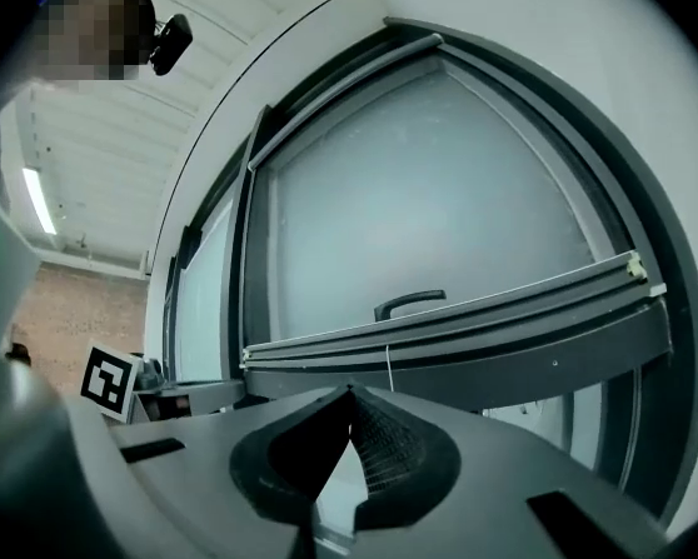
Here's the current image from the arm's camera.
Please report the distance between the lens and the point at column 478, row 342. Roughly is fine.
19 centimeters
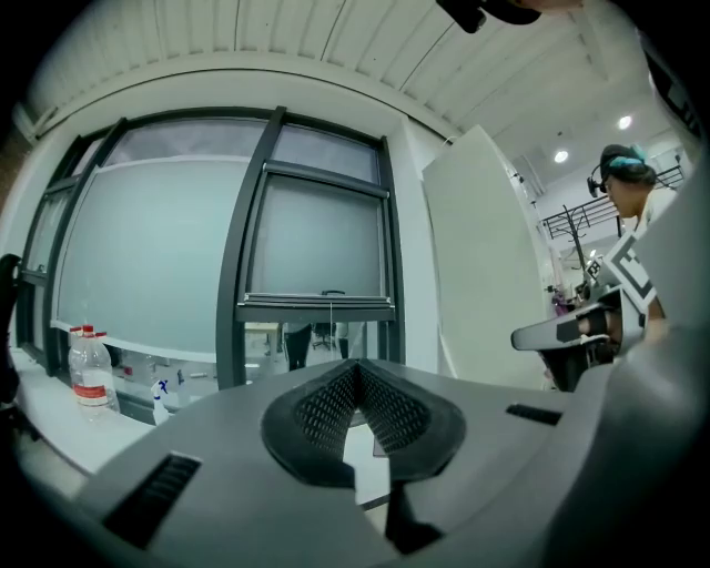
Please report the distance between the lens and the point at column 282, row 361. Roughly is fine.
80 centimeters
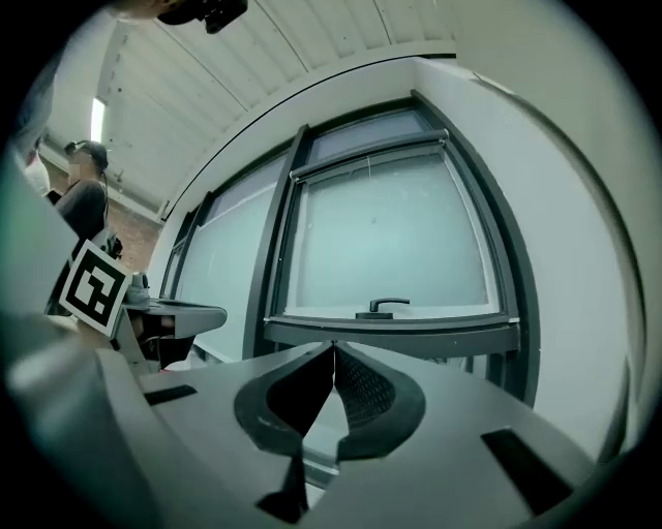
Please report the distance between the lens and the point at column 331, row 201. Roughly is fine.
75 centimeters
